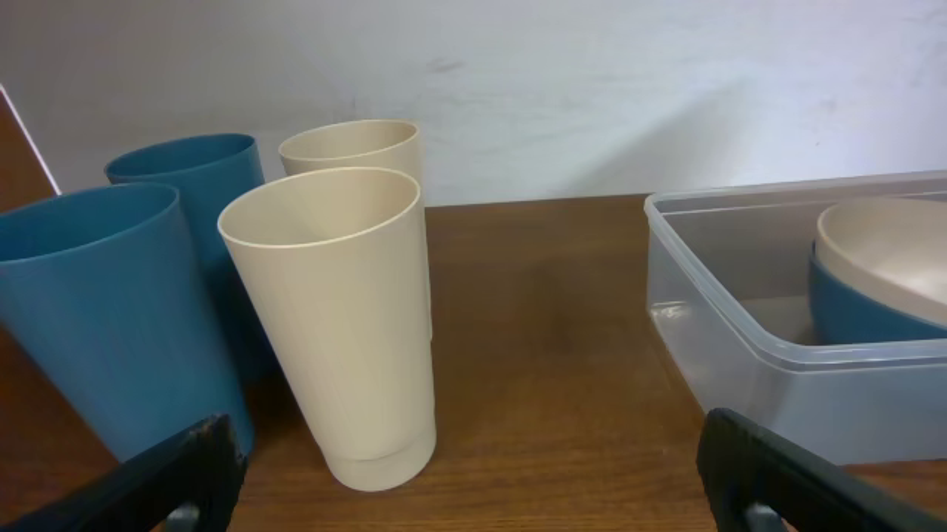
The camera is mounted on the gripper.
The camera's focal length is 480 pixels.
jaws left of the blue cup seen at column 107, row 311? (yes/no)

No

Tell me: does a rightward step of the gripper take it away from the blue bowl seen at column 853, row 319? (yes/no)

No

If the camera-carrying gripper advances 200 millimeters, do the fingertips travel past the point even with the blue cup seen at column 107, row 311? (yes/no)

Yes

Moving 300 millimeters along the pointing direction, do the gripper's fingertips undershoot the blue bowl seen at column 853, row 319? (yes/no)

No

